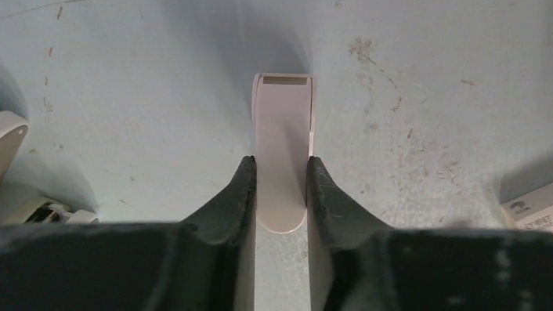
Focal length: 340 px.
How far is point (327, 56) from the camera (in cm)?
15.9
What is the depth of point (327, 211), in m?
0.086
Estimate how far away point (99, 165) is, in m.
0.180
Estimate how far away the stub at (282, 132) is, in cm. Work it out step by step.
True size: about 6.9 cm
Edges: (282, 74), (282, 233)
Size in the image = 233 - 74 = 159 px
Depth = focal length * true size / size in the image = 340 * 6.9 / 159 = 14.8 cm
